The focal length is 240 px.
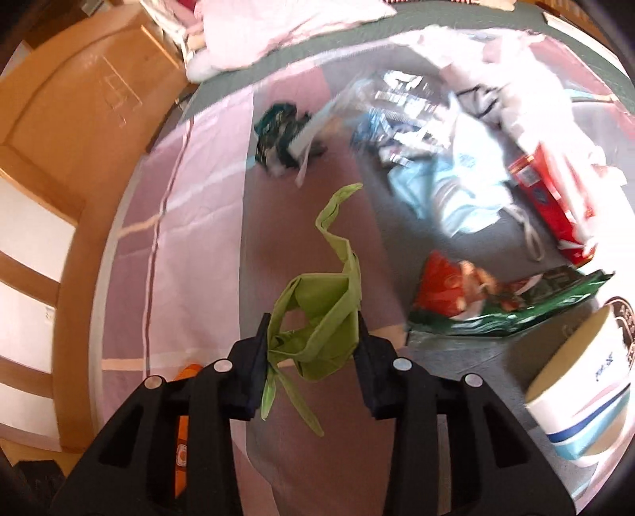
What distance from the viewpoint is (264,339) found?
96 mm

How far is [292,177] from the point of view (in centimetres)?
21.9

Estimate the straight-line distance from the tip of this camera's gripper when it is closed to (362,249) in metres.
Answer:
0.065

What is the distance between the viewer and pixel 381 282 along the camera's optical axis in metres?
0.154

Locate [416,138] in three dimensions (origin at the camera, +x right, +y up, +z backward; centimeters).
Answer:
(6.2, 7.3, -12.7)

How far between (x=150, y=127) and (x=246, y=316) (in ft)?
1.795

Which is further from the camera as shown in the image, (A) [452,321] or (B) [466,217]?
(B) [466,217]

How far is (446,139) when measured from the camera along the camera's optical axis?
0.393ft

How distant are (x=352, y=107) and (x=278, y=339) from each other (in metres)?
0.135

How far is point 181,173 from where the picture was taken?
31.7 cm

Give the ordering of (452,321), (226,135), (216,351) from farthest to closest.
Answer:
(226,135)
(216,351)
(452,321)

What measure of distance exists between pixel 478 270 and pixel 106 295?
43.1 cm

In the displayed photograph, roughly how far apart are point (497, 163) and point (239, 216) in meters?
0.220

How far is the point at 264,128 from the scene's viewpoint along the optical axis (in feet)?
0.654

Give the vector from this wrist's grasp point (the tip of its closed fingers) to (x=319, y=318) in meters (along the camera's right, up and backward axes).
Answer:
(0.001, 0.010, 0.023)

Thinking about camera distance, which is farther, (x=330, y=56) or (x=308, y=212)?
(x=330, y=56)

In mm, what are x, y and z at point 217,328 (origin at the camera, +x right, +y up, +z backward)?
(-81, -59, -186)

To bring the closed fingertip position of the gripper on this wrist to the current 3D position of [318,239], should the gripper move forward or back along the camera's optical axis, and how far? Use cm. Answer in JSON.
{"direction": "forward", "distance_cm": 5.4}

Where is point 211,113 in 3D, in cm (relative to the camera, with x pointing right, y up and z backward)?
(-19.8, 27.7, -37.9)

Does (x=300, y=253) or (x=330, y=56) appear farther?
(x=330, y=56)

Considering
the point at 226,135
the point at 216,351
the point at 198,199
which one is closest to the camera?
the point at 216,351

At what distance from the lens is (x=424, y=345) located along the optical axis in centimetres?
12.9

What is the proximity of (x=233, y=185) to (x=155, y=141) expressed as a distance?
0.390 meters

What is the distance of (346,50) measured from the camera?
0.308m

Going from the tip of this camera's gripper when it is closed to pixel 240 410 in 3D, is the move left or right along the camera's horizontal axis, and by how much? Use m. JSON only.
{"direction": "left", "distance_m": 0.025}

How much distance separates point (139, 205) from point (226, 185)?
0.209 meters

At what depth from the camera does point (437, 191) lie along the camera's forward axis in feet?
0.408
